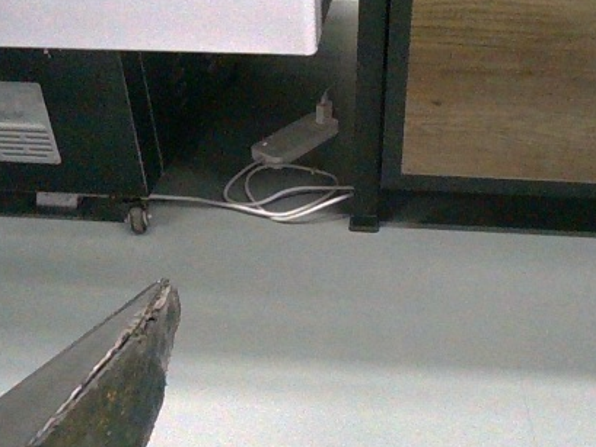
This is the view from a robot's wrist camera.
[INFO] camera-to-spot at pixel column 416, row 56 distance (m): 0.83
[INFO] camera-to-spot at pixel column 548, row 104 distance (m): 0.85
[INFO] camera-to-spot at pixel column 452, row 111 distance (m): 0.87
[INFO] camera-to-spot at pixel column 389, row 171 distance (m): 0.95
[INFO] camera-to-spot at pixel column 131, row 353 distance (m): 0.09
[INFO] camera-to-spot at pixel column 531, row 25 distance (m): 0.78
